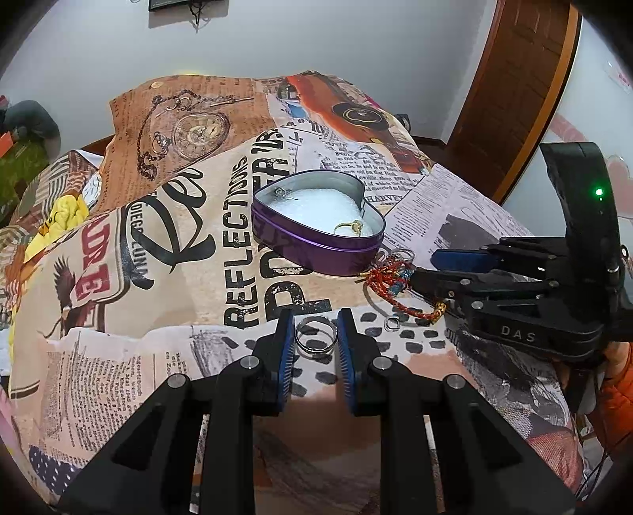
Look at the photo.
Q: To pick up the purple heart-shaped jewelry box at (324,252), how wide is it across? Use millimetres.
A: About 97 mm
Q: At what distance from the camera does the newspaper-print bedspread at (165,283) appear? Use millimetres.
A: About 168 mm
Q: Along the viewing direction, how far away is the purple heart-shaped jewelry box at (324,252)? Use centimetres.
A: About 16.3 cm
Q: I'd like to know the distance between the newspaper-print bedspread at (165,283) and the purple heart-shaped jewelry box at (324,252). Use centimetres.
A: About 12.9 cm
